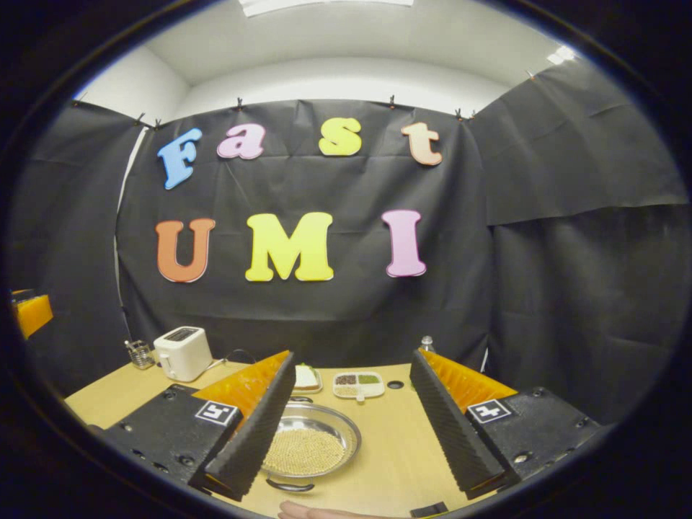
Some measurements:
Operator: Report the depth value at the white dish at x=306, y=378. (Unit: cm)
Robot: 63.8 centimetres or so.
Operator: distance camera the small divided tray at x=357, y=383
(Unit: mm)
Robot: Depth: 631 millimetres.
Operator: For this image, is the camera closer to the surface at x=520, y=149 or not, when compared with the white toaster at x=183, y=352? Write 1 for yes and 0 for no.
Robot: 0
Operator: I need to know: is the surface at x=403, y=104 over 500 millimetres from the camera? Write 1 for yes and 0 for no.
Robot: 1
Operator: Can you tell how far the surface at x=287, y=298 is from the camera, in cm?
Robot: Its depth is about 90.4 centimetres.
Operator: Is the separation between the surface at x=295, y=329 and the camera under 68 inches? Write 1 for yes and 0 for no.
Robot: 1
